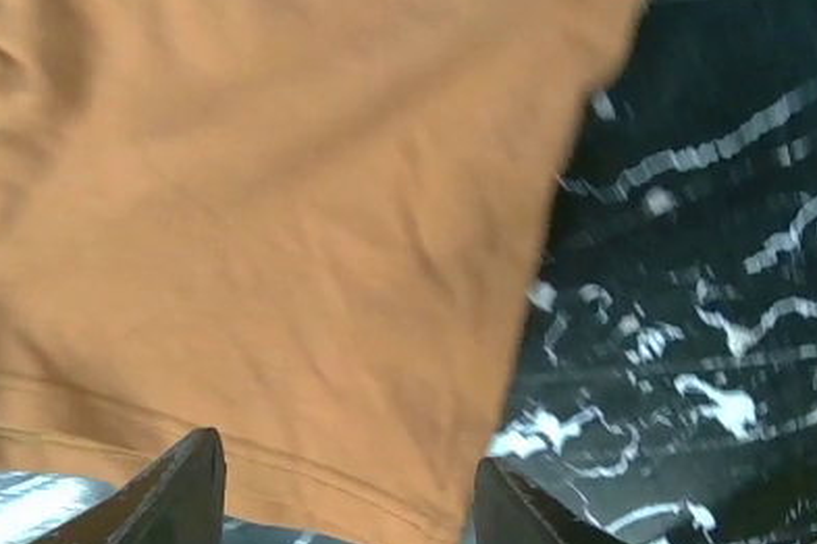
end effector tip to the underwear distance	13 cm.
